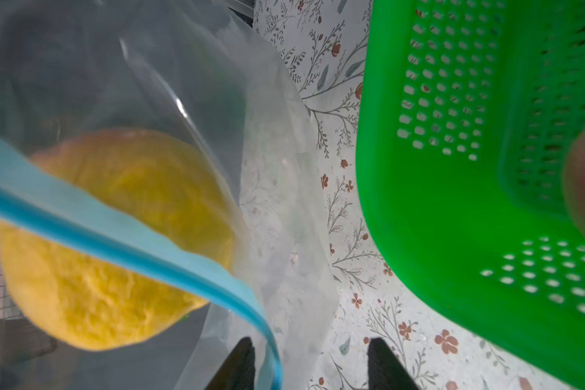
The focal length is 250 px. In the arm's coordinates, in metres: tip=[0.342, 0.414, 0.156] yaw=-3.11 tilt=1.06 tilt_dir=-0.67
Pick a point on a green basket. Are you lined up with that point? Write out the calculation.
Green basket: pixel (497, 64)
Where the gripper would land if it went straight down: (476, 302)
Error right in the picture ≈ 0.030 m
Error up in the picture ≈ 0.141 m
Picture right, in the arm's axes = (cos(yaw), sin(yaw)) = (cos(-3.11), sin(-3.11)) = (-1.000, -0.032)
Picture up, in the arm's axes = (-sin(yaw), cos(yaw)) = (0.032, -1.000)
Move = error right * picture right + error up * picture up = 0.030 * (-1.000, -0.032) + 0.141 * (0.032, -1.000) = (-0.025, -0.142) m
Target = tip + move = (0.342, 0.414) + (-0.025, -0.142) = (0.317, 0.272) m
Length of the move = sqrt((-0.025)^2 + (-0.142)^2) = 0.144 m
Lined up (within 0.02 m)? 0.144 >= 0.02, so no
